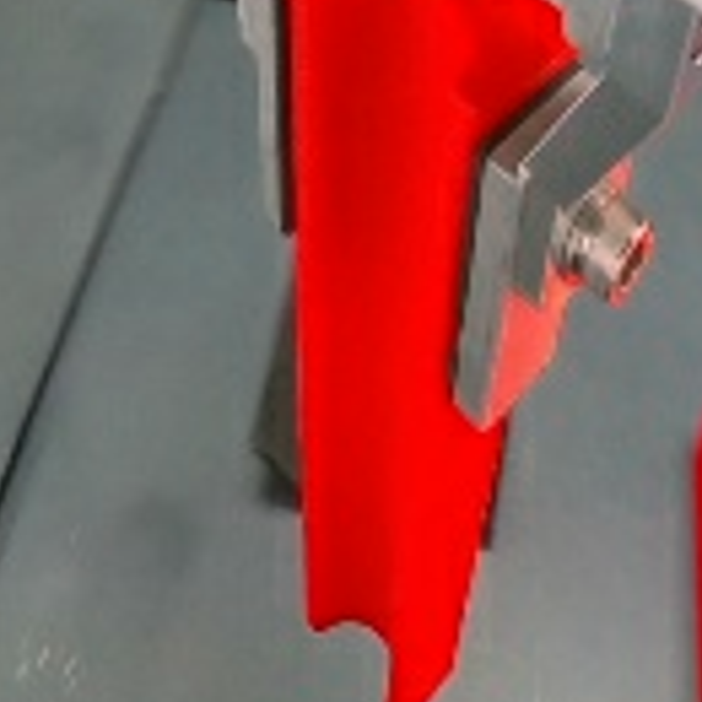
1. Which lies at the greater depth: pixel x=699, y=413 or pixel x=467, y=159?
Pixel x=699, y=413 is farther.
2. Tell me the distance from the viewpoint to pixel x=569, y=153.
About 111 mm.
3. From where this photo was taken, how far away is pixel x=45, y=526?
Estimated at 384 mm.
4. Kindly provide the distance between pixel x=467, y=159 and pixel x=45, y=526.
It's about 317 mm.
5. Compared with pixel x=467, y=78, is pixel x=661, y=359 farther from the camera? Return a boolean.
true
